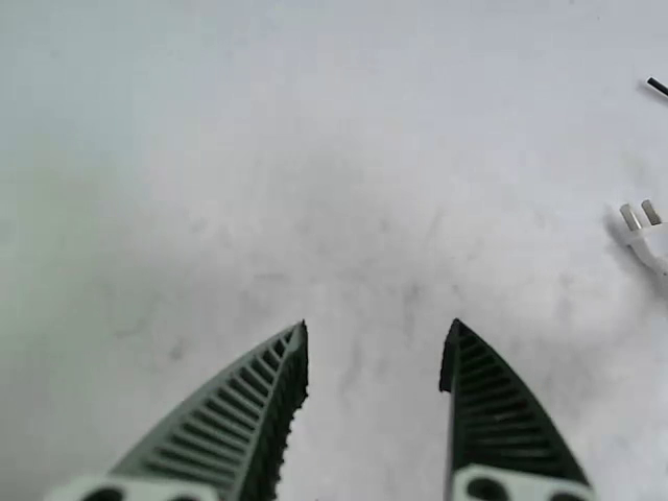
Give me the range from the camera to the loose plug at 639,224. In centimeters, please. 21.0 cm
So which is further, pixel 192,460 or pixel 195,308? pixel 195,308
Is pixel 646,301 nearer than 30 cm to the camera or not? yep
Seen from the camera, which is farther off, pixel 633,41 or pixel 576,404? pixel 633,41
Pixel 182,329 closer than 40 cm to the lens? yep
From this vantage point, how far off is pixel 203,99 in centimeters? 22.0 cm
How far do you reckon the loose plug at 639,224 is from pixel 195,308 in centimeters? 19.5 cm
